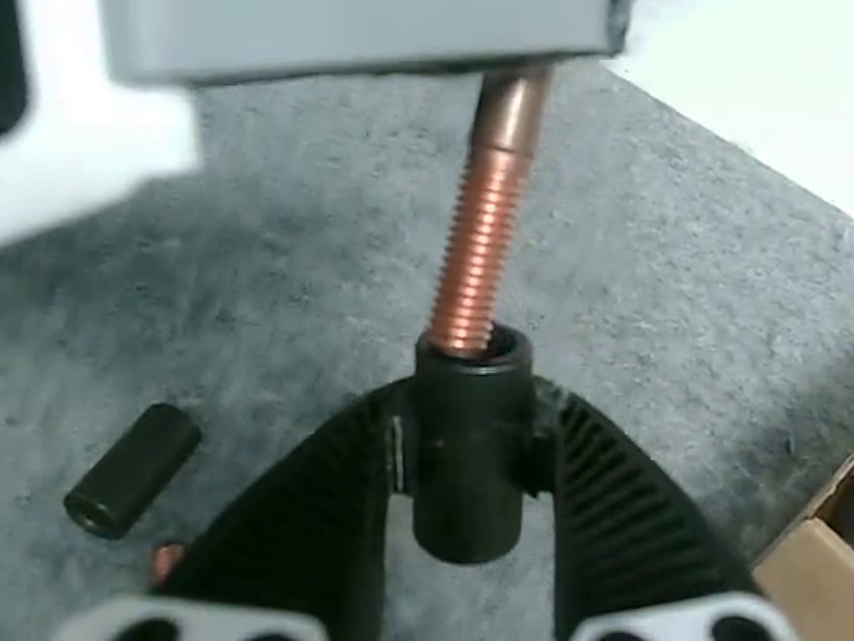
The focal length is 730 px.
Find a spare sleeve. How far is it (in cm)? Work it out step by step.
Position in the image: (131, 467)
Edge pixels: (110, 449), (158, 493)
Size in pixels = sqrt((158 - 110)^2 + (493 - 449)^2) = 65 px
Real size: about 1.7 cm
Depth = focal length * real size / size in pixels = 730 * 1.7 / 65 = 19.1 cm
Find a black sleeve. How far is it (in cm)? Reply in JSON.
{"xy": [467, 470], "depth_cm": 11.8}
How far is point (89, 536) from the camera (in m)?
0.19
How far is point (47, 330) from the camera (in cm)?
23.0
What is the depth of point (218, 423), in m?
0.22
